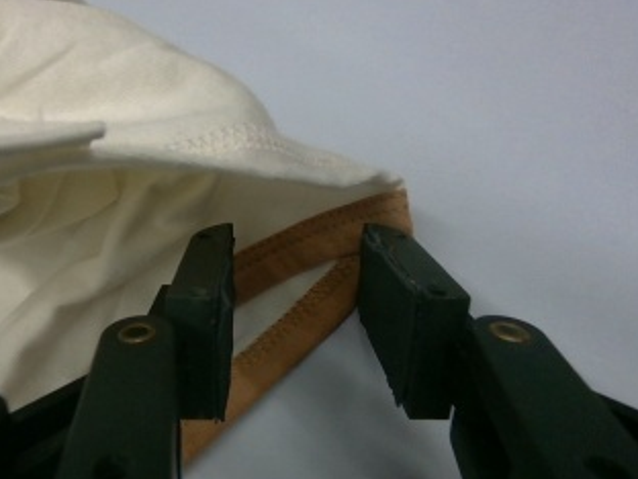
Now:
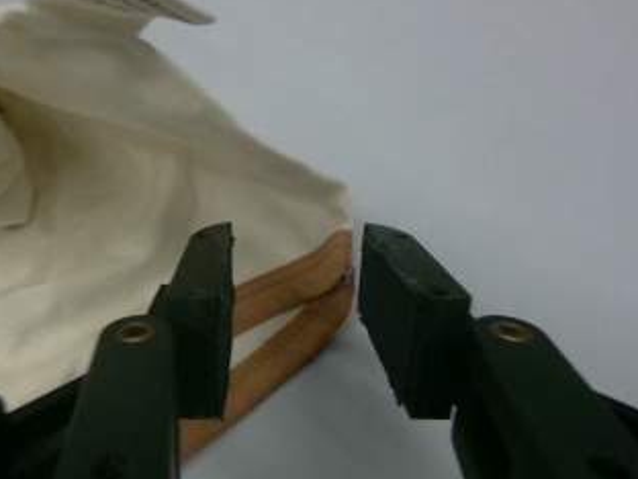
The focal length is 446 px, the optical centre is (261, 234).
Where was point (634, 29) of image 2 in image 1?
out of view
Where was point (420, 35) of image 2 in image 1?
out of view
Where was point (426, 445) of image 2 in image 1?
hidden
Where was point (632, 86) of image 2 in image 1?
out of view
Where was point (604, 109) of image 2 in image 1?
out of view
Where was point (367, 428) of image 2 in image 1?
hidden
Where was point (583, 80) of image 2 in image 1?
out of view
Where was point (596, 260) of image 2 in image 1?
out of view
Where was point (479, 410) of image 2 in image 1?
on the gripper
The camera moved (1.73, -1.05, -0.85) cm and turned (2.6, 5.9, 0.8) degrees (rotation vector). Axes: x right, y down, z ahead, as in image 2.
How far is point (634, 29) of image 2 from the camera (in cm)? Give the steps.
Match in image 1: out of view, so can't triangulate
Estimated depth ≈ 18.1 cm
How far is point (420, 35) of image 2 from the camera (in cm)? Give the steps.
Match in image 1: out of view, so can't triangulate
Estimated depth ≈ 18.3 cm
